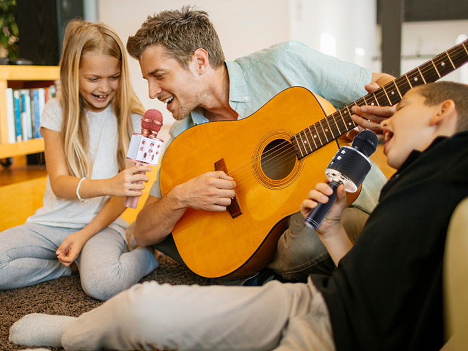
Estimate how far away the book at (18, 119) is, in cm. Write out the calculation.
Edges: (16, 90), (19, 141)
Physical span: about 31.7 cm
Apparent span = sqrt((19 - 16)^2 + (141 - 90)^2) = 51 px
Focal length: about 410 px
Distance = focal length * physical span / apparent span = 410 * 31.7 / 51 = 254.8 cm
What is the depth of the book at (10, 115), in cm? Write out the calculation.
Edges: (9, 88), (12, 143)
Physical span: about 33.1 cm
Apparent span = sqrt((12 - 9)^2 + (143 - 88)^2) = 55 px
Distance = focal length * physical span / apparent span = 410 * 33.1 / 55 = 246.7 cm
